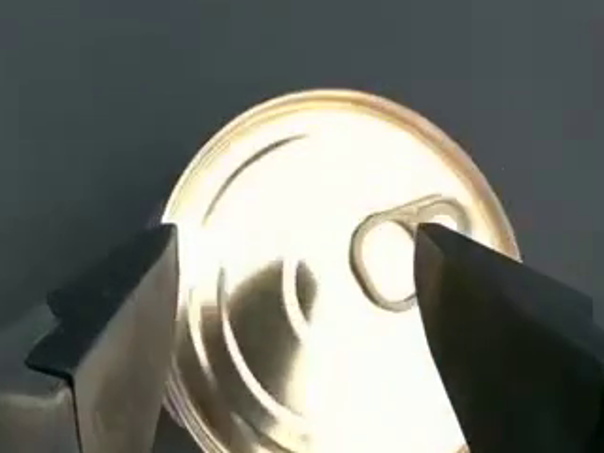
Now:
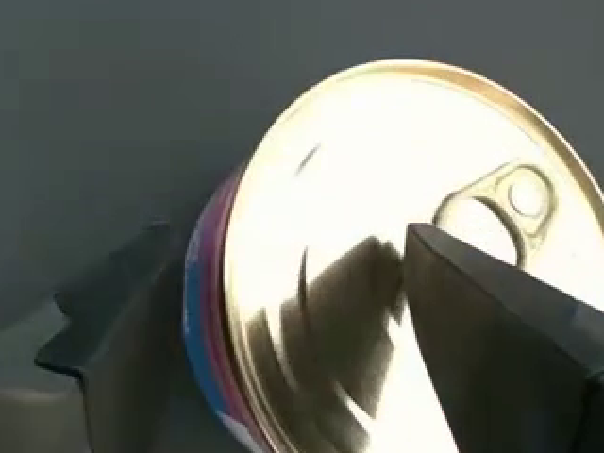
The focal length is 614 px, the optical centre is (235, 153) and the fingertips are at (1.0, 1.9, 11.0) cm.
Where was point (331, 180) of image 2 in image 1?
[268, 191]
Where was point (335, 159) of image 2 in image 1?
[272, 175]
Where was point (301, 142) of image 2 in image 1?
[237, 155]
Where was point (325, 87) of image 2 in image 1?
[273, 106]
